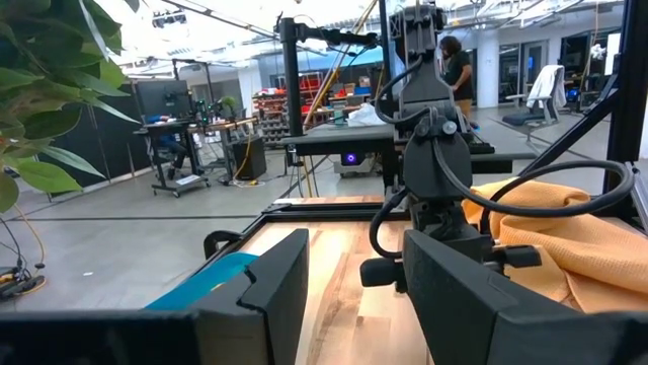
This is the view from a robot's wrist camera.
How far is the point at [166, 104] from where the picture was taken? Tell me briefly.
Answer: Roughly 4.59 m.
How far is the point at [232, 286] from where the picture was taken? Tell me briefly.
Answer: Roughly 0.07 m.
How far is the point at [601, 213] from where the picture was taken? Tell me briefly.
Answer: Roughly 0.65 m.
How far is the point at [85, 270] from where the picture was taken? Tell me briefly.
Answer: Roughly 2.56 m.
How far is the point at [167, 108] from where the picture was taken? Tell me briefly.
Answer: Roughly 4.60 m.
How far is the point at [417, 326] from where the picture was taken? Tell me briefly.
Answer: Roughly 0.40 m.
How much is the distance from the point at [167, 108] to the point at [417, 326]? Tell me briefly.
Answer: Best guess: 4.98 m.
